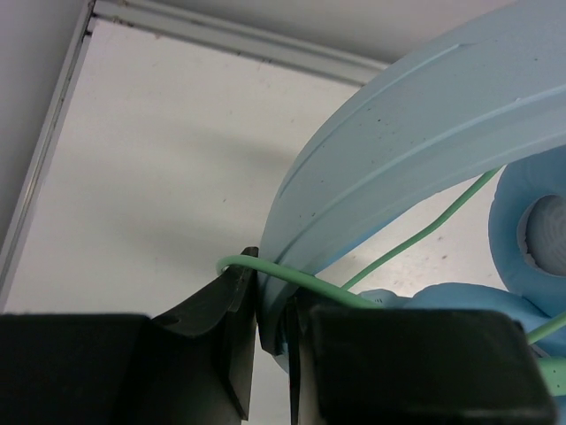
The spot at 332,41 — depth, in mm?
519 mm
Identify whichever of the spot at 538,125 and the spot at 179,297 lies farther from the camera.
the spot at 179,297
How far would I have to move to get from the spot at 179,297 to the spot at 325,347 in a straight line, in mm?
464 mm
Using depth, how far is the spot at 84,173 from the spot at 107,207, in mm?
59 mm
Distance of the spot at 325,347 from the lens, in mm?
32 mm
